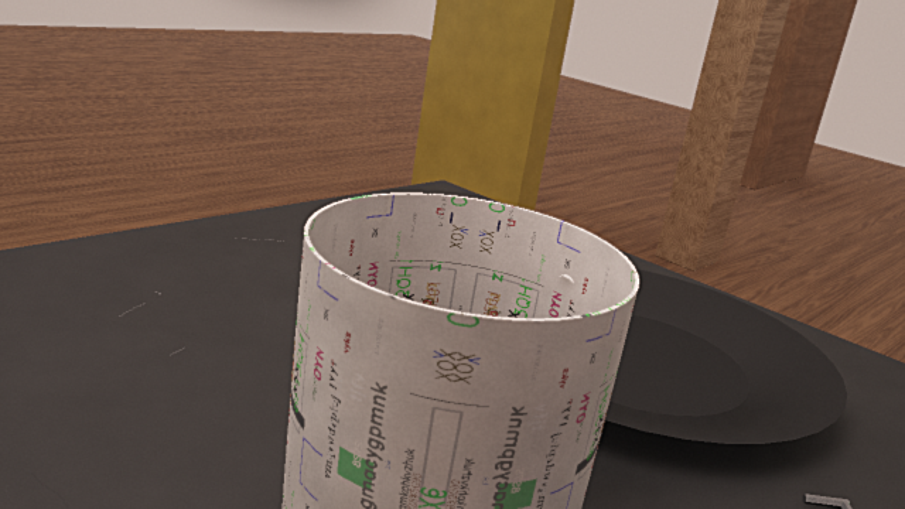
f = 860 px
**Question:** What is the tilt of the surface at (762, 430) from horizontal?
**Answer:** 17°

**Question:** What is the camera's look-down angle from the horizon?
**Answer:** 20°

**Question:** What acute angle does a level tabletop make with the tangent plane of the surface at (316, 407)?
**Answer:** 89°

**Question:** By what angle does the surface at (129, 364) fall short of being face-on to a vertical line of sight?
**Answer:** 0°

